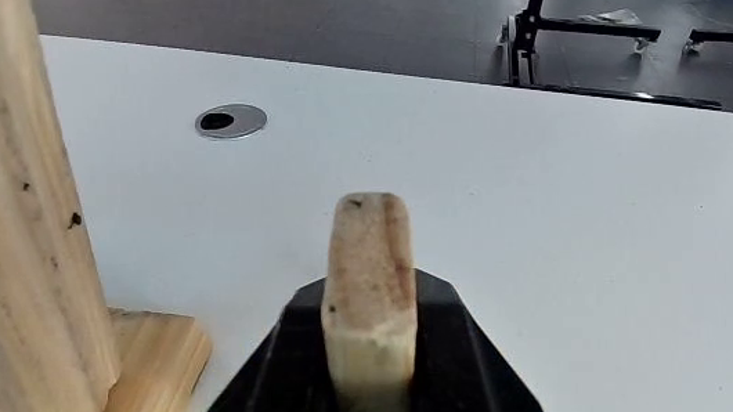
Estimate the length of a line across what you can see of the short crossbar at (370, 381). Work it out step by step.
Physical size ~ 1.2 cm
Edge pixels: (332, 381), (410, 381)
Size in the image = 410 - 332 = 78 px
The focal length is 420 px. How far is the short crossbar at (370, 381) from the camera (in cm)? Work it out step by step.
Distance = focal length * physical size / size in the image = 420 * 1.2 / 78 = 6.5 cm
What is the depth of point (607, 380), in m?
0.183
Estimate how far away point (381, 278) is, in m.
0.065
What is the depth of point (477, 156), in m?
0.291
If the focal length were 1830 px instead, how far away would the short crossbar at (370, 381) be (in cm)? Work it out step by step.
Distance = focal length * physical size / size in the image = 1830 * 1.2 / 78 = 28.2 cm
